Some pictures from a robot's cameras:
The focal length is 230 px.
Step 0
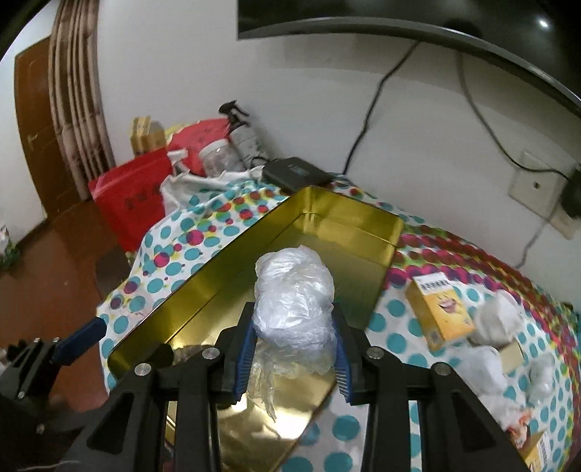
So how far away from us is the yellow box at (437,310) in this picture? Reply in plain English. It's about 19.7 cm away.
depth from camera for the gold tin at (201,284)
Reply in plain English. Approximately 21.5 cm.
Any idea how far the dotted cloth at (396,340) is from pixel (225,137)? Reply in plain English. Approximately 52.2 cm.
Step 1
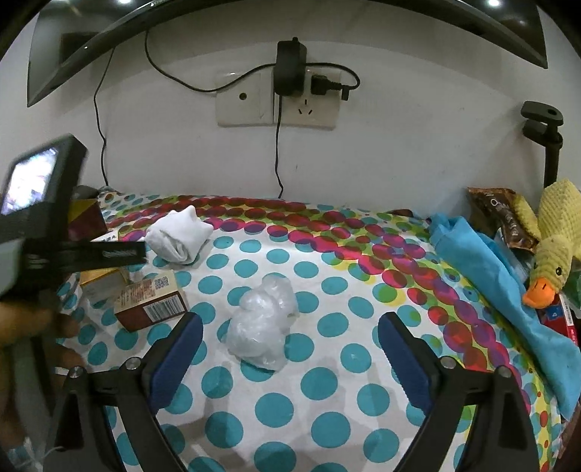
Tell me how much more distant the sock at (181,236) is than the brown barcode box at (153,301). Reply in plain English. Just about 5.6 cm.
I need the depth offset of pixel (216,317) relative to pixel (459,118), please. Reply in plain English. I'd say -6.0 cm.
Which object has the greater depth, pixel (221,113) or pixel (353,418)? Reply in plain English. Pixel (221,113), by depth.
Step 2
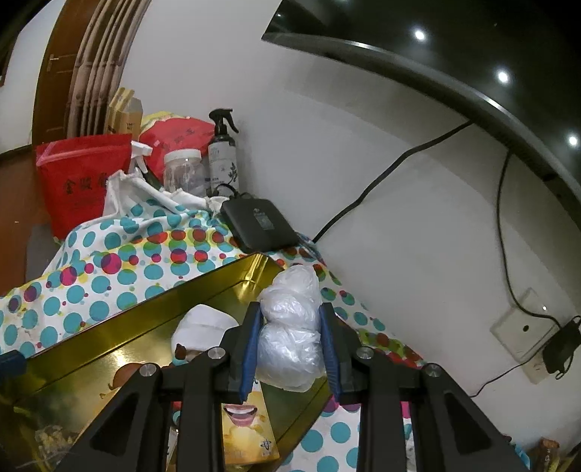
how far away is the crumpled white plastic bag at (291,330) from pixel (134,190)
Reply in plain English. ~34.4 cm
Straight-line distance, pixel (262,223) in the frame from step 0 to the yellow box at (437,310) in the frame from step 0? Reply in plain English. Somewhere around 22.2 cm.
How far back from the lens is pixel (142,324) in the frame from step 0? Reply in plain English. Estimated at 15.7 cm.
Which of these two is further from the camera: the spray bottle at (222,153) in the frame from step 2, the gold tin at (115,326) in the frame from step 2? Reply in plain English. The farther one is the spray bottle.
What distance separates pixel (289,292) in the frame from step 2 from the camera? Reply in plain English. Around 11.1 cm.
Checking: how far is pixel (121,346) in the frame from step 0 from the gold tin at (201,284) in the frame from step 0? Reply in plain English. About 10.3 cm.
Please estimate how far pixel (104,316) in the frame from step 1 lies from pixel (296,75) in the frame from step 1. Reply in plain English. 32.0 cm
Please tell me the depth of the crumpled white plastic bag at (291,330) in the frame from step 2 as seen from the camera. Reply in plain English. Estimated at 9.6 cm.
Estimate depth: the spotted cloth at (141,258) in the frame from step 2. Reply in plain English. Approximately 23.8 cm.
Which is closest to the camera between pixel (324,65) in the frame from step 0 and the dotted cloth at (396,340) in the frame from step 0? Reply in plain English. The dotted cloth at (396,340) in the frame from step 0 is closest.
